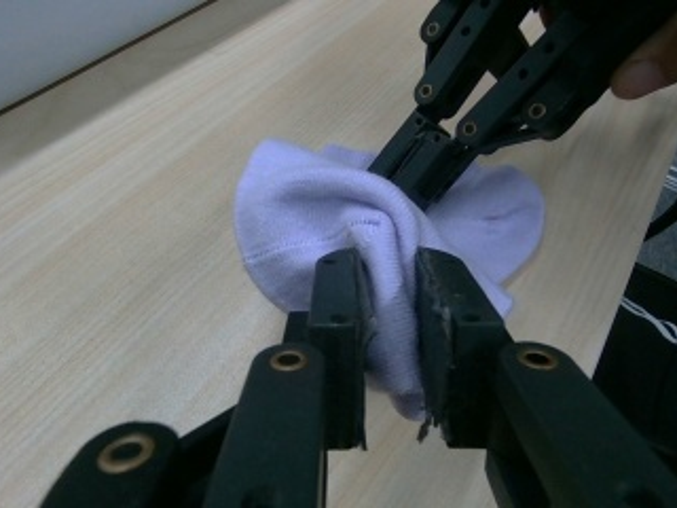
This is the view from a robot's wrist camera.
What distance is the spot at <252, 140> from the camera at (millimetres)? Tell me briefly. Relative to the camera, the spot at <252, 140> sits at a depth of 215 mm.
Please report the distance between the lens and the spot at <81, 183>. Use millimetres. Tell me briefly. The spot at <81, 183> sits 192 mm from the camera.
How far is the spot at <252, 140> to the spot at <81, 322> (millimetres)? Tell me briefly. The distance of the spot at <252, 140> from the spot at <81, 322> is about 106 mm.
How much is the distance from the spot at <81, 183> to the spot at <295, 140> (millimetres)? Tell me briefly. Taking depth into account, the spot at <81, 183> and the spot at <295, 140> are 93 mm apart.
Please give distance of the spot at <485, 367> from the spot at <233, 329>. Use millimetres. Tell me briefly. The distance from the spot at <485, 367> to the spot at <233, 329> is 109 mm.
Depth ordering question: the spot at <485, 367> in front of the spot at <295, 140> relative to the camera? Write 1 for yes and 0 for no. 1
